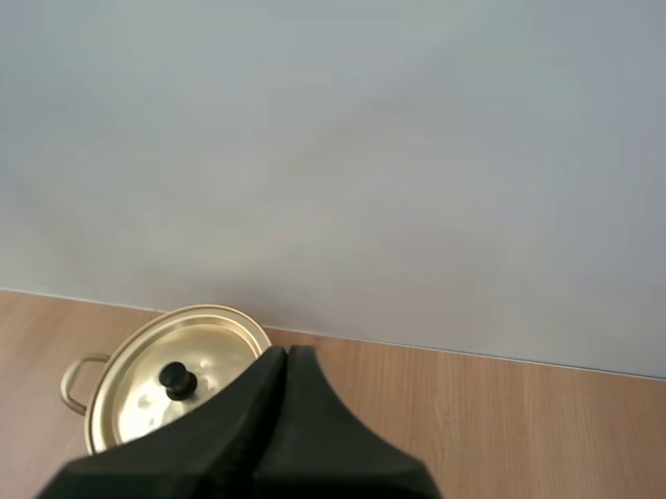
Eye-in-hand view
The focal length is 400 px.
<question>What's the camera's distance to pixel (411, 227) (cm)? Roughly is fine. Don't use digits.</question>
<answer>Twenty-nine centimetres</answer>
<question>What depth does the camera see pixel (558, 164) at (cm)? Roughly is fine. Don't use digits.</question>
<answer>Twenty-three centimetres</answer>
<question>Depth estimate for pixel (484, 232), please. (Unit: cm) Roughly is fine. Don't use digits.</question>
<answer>Twenty-eight centimetres</answer>
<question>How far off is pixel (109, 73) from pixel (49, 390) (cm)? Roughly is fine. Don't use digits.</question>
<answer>Forty-one centimetres</answer>
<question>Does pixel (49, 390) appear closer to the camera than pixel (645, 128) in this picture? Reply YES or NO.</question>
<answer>NO</answer>
